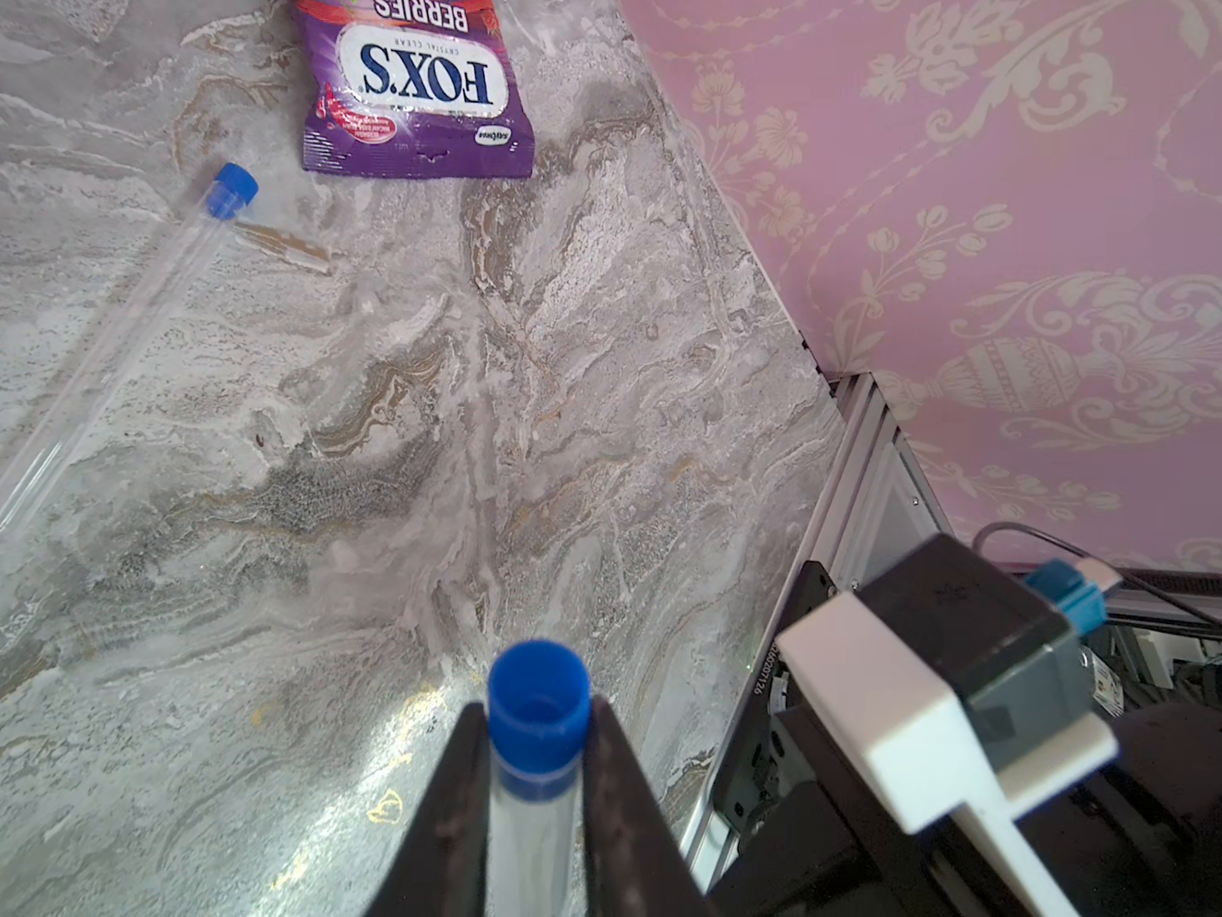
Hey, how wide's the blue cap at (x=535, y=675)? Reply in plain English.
For the blue cap at (x=535, y=675), the width is 1.5 cm.
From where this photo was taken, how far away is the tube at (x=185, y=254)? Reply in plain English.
The distance from the camera to the tube at (x=185, y=254) is 23.7 cm.
